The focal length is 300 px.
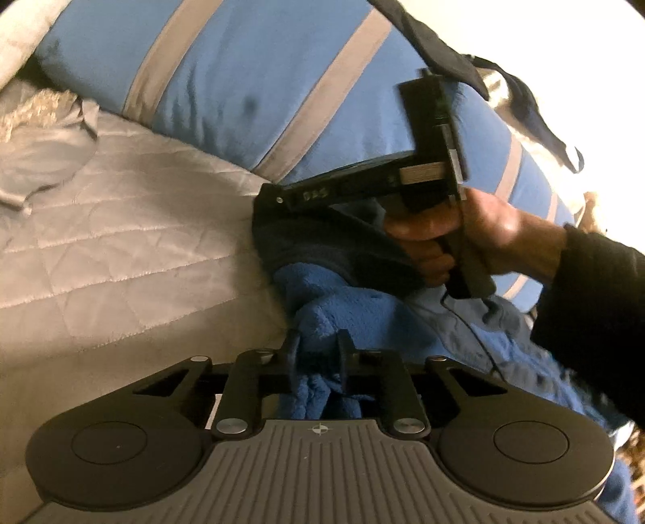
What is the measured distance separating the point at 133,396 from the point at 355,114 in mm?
382

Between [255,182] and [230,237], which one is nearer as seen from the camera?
[230,237]

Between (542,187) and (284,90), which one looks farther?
(542,187)

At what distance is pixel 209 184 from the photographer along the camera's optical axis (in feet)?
0.945

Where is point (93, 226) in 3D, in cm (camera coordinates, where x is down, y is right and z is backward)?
(-3.0, -16.2, -16.5)

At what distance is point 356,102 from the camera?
34.2 centimetres

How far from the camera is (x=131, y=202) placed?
0.670 feet

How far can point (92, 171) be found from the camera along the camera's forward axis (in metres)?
0.195

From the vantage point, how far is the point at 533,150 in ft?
1.870

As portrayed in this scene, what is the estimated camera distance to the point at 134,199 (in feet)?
0.682

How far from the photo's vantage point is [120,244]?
6.76 inches

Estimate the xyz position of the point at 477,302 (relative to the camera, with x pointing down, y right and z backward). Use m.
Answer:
(0.058, 0.265, -0.454)

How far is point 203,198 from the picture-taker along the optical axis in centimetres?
26.8

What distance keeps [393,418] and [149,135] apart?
14.39 inches

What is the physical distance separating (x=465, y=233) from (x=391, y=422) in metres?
0.177

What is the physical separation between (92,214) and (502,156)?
2.004ft

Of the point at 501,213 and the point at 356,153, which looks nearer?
the point at 501,213
